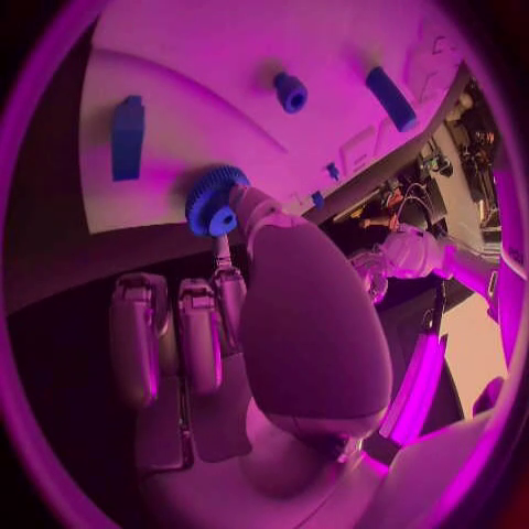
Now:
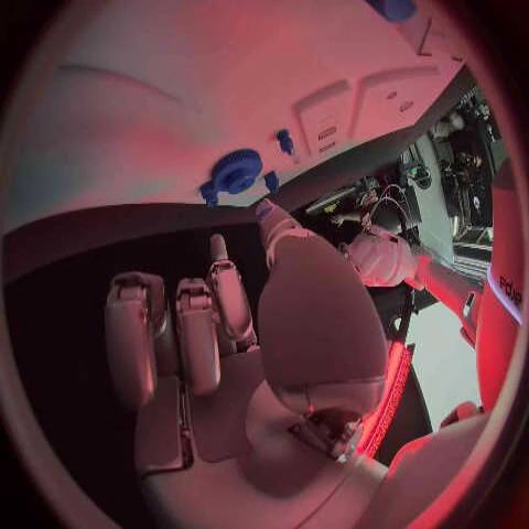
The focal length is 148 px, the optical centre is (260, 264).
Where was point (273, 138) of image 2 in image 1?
[324, 169]
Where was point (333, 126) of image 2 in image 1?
[364, 154]
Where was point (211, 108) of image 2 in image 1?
[296, 156]
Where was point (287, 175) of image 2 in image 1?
[328, 192]
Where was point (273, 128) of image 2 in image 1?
[324, 163]
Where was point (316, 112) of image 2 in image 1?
[354, 150]
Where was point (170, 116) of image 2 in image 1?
[273, 161]
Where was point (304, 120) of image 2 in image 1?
[345, 155]
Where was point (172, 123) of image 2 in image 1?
[272, 166]
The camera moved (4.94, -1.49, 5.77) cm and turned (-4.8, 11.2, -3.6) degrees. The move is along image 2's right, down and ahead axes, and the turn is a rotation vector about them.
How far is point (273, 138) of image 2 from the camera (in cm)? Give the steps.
Same point in image 1: (324, 169)
Lens distortion: too large to triangulate
Depth ≈ 13.6 cm
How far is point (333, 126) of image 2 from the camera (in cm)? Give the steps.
Same point in image 1: (364, 154)
Lens distortion: too large to triangulate
Depth ≈ 12.7 cm
